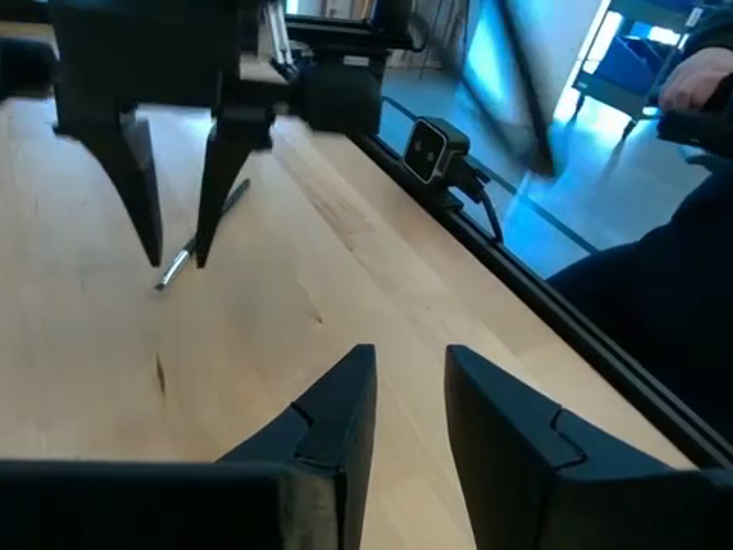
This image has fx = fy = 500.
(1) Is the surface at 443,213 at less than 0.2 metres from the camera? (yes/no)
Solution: no
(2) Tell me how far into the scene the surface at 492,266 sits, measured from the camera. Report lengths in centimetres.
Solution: 37.0
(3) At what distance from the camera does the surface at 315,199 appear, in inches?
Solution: 15.3
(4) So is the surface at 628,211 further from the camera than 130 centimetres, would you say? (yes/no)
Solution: yes
